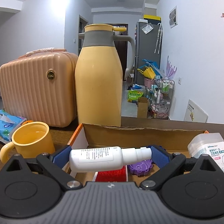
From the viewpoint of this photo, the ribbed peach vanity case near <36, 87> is 32.5cm away.
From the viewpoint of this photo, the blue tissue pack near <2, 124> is 27.6cm away.
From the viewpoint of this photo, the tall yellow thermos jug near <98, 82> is 31.8cm away.
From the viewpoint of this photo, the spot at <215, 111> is 79.1cm away.
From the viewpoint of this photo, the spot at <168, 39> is 188.7cm away.
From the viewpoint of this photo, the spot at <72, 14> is 217.9cm away.
